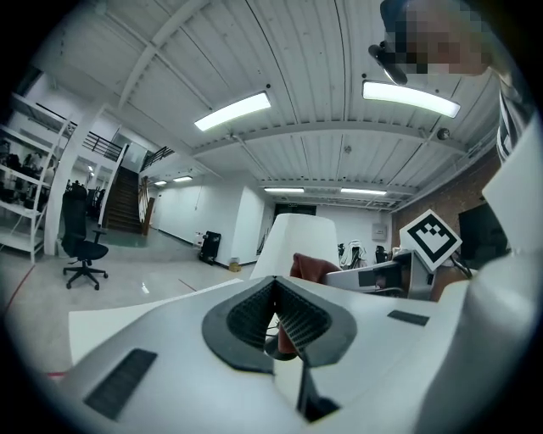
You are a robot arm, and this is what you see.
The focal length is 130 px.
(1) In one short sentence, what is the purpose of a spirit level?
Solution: A spirit level shows whether a surface is horizontal or vertical.
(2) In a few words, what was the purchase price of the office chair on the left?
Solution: The photo cannot tell.
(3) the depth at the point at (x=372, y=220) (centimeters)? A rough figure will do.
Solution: ~403 centimetres
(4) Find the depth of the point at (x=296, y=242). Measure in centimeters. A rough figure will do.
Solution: ~23 centimetres
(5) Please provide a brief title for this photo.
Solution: Gripper View of a Spacious Workshop
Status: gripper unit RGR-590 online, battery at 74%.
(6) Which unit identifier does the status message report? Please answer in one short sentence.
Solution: The status message reports unit RGR-590.
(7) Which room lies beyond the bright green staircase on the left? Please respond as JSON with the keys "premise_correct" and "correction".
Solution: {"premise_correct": false, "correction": "The staircase on the left is dark brown, not bright green, and the room beyond it cannot be determined."}
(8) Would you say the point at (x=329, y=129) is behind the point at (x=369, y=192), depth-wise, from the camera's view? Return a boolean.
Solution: False
